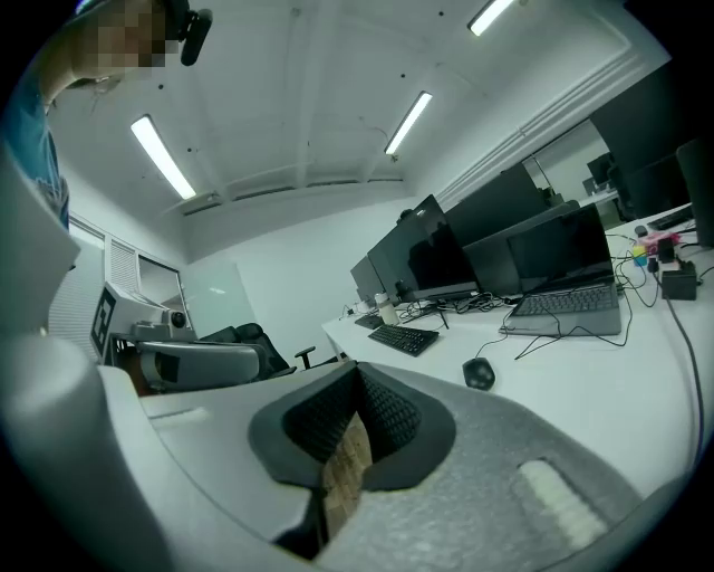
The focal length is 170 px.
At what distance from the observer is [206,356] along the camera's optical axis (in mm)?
81

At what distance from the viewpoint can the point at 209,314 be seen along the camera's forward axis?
2058mm

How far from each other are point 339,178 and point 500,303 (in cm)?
375.6

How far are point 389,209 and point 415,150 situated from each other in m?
1.457

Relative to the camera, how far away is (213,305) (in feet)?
6.926

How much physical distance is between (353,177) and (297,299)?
291.7cm

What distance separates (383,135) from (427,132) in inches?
36.25

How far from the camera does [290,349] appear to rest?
2.405 metres

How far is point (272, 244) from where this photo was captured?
262.7 centimetres

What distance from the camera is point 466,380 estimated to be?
0.919 ft

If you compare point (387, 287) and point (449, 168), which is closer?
point (387, 287)

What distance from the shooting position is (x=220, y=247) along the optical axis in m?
2.316

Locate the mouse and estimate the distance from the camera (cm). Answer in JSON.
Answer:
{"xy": [479, 374], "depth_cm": 27.0}

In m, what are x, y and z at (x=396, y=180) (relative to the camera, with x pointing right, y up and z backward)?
(1.015, 2.555, -3.869)

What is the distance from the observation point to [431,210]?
509 millimetres

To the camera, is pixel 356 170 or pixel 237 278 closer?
pixel 237 278

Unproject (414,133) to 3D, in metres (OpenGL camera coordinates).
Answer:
(1.100, 2.808, -2.521)

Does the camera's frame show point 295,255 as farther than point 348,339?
Yes
